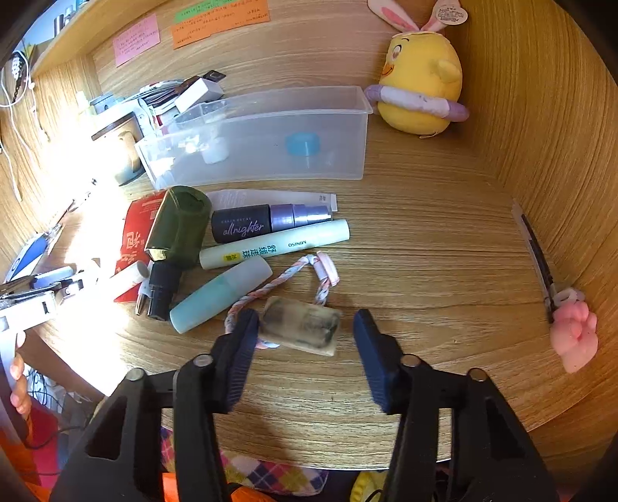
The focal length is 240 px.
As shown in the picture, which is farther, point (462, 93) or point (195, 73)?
point (195, 73)

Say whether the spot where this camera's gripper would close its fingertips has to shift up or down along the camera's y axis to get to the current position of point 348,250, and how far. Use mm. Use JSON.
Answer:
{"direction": "up", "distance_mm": 41}

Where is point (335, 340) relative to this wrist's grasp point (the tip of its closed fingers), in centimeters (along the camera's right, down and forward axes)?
(1.4, 0.5, -1.6)

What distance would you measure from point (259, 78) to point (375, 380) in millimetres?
493

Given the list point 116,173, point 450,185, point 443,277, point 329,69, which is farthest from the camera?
point 329,69

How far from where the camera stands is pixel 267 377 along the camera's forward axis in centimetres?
11.2

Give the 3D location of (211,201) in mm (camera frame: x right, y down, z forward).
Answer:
(-84, -50, 201)

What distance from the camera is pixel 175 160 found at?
0.743 feet

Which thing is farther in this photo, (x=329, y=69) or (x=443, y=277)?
(x=329, y=69)

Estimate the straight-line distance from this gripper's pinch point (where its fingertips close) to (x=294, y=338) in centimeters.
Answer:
1.8

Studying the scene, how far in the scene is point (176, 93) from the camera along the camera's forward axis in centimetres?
32.0

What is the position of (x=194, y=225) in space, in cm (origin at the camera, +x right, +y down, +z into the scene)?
(-7.9, -2.2, 15.8)

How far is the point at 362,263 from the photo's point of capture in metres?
0.156

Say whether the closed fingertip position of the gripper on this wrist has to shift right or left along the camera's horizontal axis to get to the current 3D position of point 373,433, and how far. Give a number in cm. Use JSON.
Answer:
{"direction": "right", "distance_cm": 3.2}

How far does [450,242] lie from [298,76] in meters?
0.399

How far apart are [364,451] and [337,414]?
0.025m

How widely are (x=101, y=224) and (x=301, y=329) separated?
32.6cm

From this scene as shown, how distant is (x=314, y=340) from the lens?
11.2 centimetres

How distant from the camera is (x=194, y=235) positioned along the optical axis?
6.14 inches

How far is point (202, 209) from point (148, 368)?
121 mm

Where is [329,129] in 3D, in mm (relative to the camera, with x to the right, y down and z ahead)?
(22, -110, 186)

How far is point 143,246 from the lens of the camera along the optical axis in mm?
185

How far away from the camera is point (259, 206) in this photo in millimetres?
170

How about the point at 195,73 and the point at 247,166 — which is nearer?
the point at 247,166

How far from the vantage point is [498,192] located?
0.200m

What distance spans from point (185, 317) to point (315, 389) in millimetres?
86

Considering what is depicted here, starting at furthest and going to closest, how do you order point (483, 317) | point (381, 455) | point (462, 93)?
point (462, 93) → point (483, 317) → point (381, 455)
